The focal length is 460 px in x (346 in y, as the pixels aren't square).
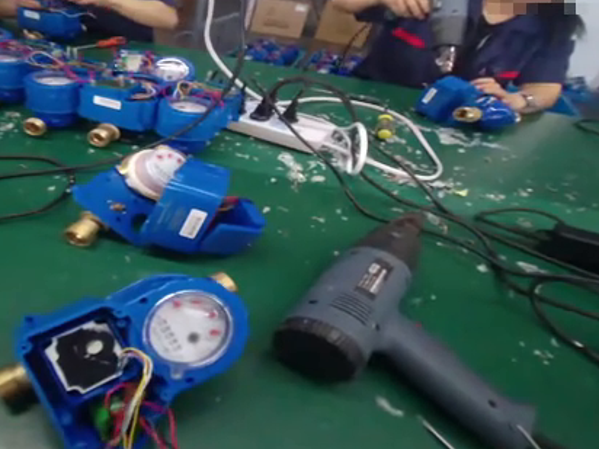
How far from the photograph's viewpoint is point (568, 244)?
2.118 ft

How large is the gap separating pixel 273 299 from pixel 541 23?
1.153m

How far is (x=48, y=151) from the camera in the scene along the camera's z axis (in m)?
0.569

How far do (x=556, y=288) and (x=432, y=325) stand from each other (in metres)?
0.122

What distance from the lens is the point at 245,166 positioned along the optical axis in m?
0.662

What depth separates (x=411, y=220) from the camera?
56.1 cm

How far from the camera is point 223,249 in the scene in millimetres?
463

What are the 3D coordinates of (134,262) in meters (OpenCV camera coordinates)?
(-0.167, 0.050, 0.452)

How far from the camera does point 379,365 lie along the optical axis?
40.6 centimetres

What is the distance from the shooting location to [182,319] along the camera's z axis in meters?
0.322

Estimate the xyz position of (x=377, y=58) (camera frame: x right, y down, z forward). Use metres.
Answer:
(0.217, -0.632, 1.306)

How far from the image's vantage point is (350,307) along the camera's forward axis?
390 mm

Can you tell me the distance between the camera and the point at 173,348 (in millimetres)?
316

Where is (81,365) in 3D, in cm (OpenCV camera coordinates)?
(-13.7, 11.5, 28.8)
